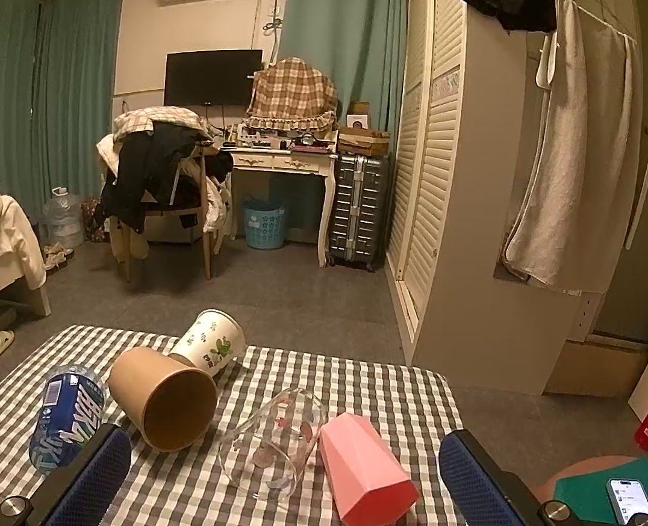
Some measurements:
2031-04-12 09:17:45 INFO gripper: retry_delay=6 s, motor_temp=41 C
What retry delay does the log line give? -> 6 s
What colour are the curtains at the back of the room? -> The curtains are teal green.
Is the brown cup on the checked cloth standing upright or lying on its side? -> Lying on its side
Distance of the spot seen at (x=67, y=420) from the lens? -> Its depth is about 23.4 cm.
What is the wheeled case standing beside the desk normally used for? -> Carrying belongings when travelling
